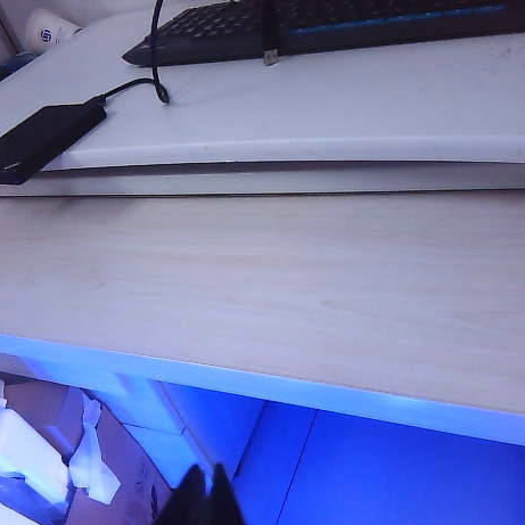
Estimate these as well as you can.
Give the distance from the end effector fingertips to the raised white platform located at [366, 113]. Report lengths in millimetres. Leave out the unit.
305

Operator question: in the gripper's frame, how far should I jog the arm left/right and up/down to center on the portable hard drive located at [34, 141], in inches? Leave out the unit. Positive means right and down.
-7.6, 2.3

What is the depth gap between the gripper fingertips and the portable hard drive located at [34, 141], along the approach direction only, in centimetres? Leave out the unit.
37.7

